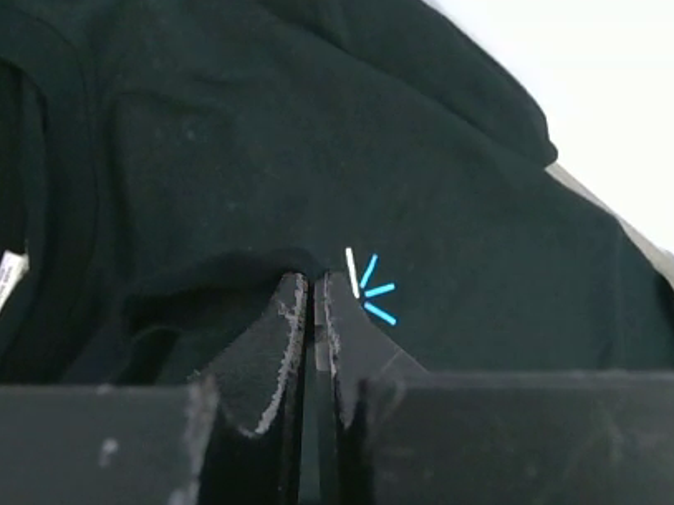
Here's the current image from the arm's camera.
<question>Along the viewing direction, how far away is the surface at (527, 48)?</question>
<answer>38.0cm</answer>
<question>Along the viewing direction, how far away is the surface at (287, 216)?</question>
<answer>32.6cm</answer>
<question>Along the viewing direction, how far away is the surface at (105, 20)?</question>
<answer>24.8cm</answer>
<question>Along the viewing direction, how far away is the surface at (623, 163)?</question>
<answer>47.3cm</answer>
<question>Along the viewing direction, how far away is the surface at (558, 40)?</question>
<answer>36.5cm</answer>
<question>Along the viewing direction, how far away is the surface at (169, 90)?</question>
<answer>28.2cm</answer>
